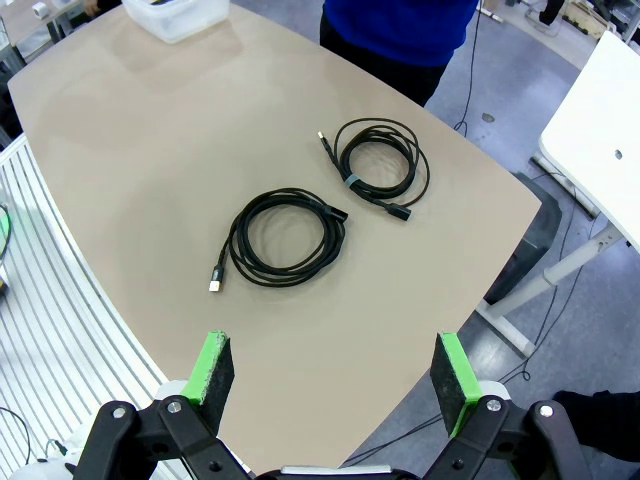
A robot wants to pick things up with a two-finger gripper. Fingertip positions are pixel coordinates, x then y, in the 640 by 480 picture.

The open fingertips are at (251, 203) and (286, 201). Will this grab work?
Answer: No

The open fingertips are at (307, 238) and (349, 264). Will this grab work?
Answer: Yes

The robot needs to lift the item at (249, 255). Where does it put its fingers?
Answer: [[279, 263], [281, 296]]

